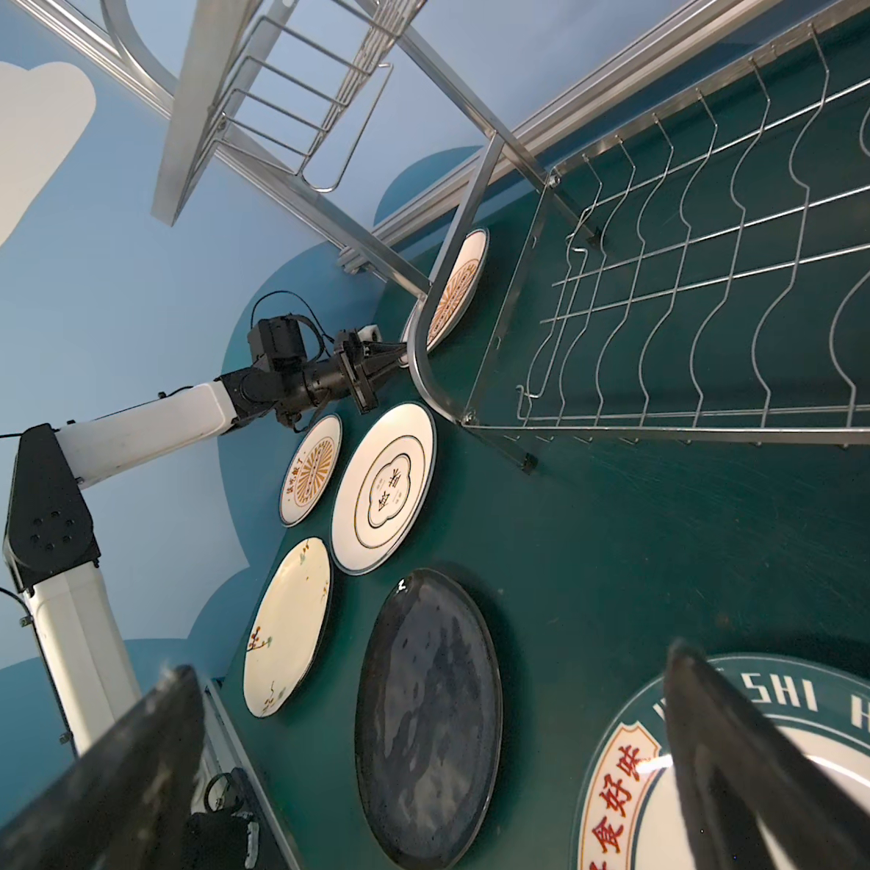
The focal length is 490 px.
<question>Is the dish rack at 824,283 positioned to the left or right of the gripper in this frame?
Options: left | right</question>
<answer>right</answer>
<question>What's the left-right separation from the fingertips to the black plate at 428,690?</question>
<answer>0.7cm right</answer>
<question>The dish rack at 824,283 — how far ahead of the fingertips along the approach axis?
Options: 43.1cm | 23.2cm</question>
<answer>23.2cm</answer>
<question>Along the hand's up/down axis, how far is the dish rack at 824,283 from the gripper's pointing line?
Options: 2.1cm up | 2.1cm down</question>
<answer>2.1cm up</answer>
<question>fingertips to the black plate, forward component along the tool axis only?
Options: 42.6cm | 86.1cm | 21.1cm</question>
<answer>21.1cm</answer>
